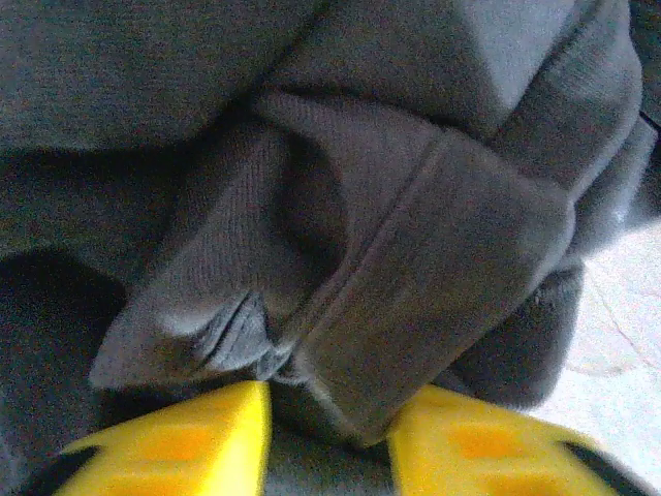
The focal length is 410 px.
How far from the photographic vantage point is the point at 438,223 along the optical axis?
7.0cm

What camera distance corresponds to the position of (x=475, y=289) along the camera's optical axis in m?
0.072

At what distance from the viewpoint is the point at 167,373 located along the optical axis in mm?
78

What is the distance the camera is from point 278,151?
0.074 m

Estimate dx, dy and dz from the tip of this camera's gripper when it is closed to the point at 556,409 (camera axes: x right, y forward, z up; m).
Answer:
(0.089, 0.063, -0.027)

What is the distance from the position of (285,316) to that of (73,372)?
0.173 ft

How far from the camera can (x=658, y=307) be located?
0.491 feet

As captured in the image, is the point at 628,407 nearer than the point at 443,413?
No

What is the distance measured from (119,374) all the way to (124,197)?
0.114ft

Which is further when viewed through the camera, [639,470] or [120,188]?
[639,470]

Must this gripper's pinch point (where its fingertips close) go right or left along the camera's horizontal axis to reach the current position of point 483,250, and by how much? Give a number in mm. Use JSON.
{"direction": "right", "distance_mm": 27}

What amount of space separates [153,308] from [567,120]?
0.299 ft

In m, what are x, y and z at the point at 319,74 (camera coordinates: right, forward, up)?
(-0.001, 0.072, 0.031)

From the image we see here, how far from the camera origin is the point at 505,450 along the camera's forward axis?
0.068 meters

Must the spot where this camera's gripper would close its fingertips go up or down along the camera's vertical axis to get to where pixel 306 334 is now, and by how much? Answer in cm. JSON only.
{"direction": "up", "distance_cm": 2.0}

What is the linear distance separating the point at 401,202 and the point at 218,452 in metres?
0.050

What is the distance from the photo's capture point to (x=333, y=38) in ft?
0.231

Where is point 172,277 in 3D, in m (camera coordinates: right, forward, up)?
(-0.028, 0.074, -0.005)

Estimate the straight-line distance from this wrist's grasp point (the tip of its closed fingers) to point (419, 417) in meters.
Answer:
0.026

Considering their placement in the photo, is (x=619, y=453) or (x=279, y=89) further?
(x=619, y=453)

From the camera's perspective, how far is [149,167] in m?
0.081

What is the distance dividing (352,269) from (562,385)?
0.131 meters

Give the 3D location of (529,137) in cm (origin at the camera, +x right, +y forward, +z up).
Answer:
(4.2, 8.3, 2.3)

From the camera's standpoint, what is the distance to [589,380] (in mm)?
154
